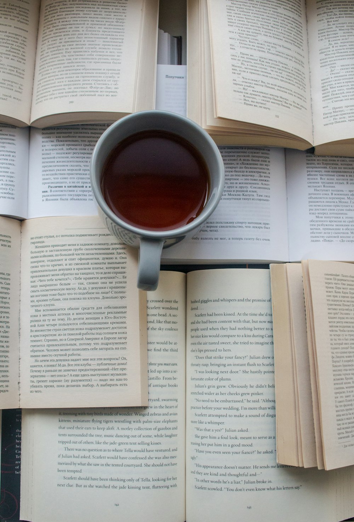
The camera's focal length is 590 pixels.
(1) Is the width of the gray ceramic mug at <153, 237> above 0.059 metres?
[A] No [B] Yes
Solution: [B]
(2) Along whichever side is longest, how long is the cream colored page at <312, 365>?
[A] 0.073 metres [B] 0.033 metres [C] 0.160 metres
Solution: [C]
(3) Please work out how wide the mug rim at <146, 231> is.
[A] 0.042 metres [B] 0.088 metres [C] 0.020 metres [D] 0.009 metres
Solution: [B]
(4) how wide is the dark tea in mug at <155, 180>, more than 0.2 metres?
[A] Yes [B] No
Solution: [B]
